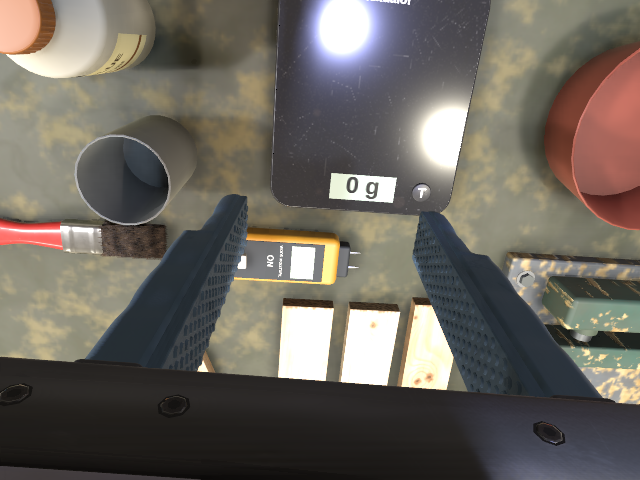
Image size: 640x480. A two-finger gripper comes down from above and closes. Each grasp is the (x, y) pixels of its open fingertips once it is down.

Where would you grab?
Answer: [[94, 123], [176, 214]]

